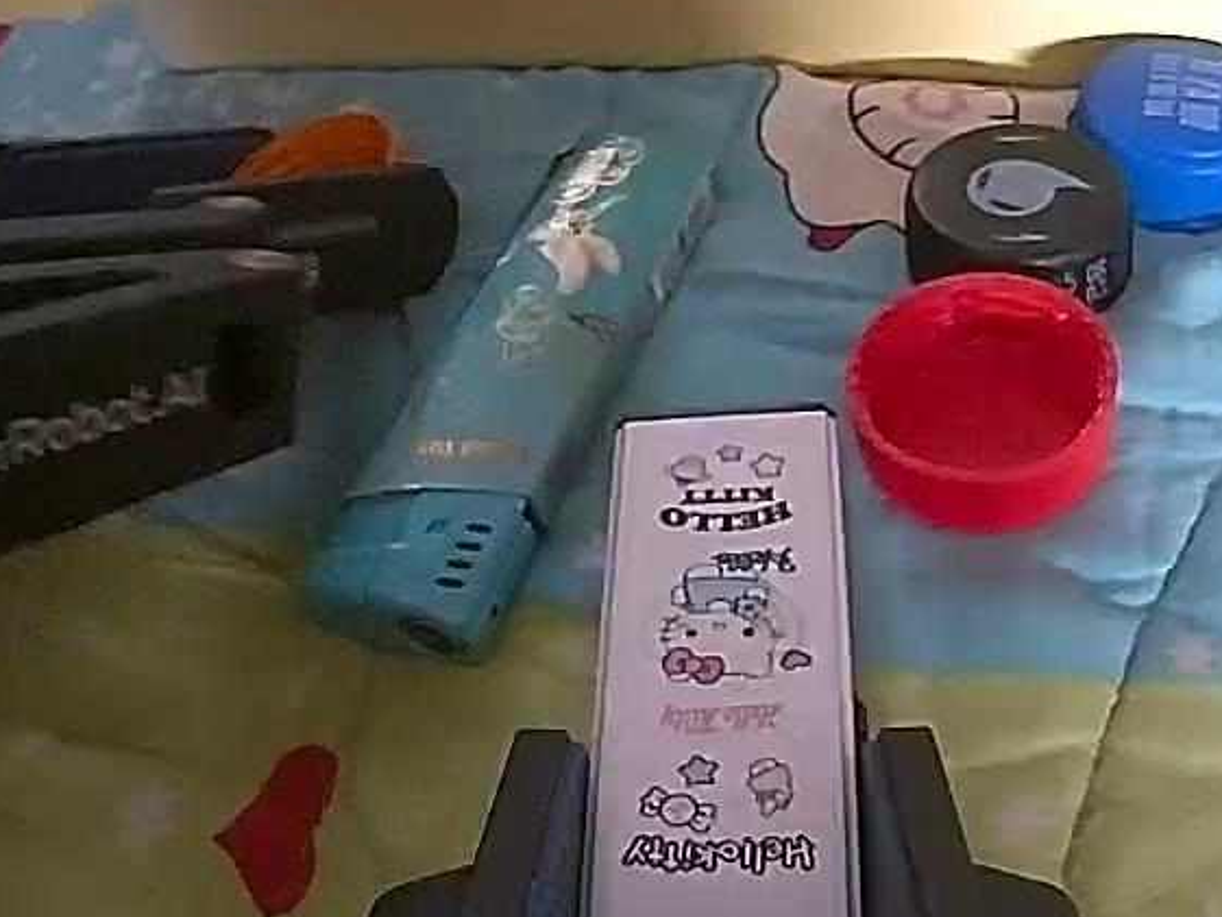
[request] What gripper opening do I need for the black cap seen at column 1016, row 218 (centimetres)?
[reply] ~2.9 centimetres
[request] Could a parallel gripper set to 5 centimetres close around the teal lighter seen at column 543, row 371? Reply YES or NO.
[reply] YES
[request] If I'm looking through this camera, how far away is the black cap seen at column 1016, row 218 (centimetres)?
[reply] ~16.2 centimetres
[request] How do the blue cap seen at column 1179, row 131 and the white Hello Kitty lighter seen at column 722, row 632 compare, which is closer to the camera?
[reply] The white Hello Kitty lighter
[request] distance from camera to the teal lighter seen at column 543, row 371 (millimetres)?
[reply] ~162 millimetres
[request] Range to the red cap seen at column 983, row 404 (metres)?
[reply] ~0.151 metres
